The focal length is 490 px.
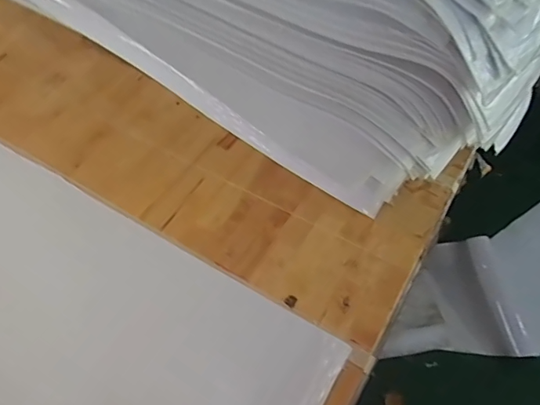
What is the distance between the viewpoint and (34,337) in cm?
62.4

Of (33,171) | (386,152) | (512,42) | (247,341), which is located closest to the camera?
(512,42)

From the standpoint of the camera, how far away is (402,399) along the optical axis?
1345 mm

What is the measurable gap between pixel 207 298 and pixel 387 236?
281 mm

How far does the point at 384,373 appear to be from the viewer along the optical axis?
1.375 m

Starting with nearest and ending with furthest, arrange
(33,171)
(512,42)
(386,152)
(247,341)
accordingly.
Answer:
(512,42) → (247,341) → (386,152) → (33,171)

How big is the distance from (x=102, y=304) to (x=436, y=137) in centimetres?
51.6

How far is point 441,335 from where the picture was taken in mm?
1449

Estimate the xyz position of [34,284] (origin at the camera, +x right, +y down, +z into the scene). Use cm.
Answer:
(-31.1, 10.7, 67.0)

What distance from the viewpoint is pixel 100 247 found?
703mm

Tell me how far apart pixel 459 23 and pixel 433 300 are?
109.5 centimetres

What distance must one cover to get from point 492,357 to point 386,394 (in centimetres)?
33.1

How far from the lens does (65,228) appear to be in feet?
2.396

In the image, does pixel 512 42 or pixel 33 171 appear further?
pixel 33 171

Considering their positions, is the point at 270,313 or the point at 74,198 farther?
the point at 74,198

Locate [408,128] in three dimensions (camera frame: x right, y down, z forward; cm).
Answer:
(20.7, -11.1, 72.4)

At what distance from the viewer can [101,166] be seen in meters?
0.818

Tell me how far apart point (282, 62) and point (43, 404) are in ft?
1.878

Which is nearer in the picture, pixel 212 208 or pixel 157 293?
pixel 157 293

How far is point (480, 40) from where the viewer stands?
0.553 m

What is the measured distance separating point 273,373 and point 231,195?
0.279m

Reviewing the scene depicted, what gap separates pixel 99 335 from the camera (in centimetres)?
62.8

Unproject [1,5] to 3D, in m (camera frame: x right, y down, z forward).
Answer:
(-0.662, -0.486, 1.210)
